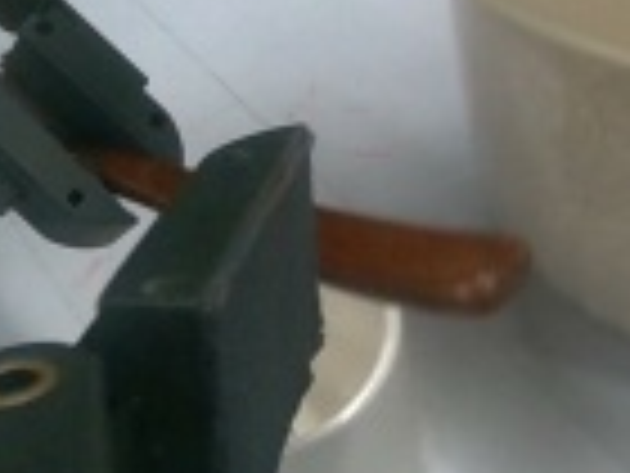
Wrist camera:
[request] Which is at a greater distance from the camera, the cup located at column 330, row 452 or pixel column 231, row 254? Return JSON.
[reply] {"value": "cup located at column 330, row 452"}
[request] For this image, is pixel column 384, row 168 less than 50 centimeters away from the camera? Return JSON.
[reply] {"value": true}
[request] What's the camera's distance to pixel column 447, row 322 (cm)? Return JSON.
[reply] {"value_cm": 30}
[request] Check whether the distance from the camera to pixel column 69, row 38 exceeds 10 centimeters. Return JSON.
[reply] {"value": true}
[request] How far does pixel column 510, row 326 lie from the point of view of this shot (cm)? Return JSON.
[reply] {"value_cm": 30}
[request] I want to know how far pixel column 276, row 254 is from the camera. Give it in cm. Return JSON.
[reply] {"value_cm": 9}
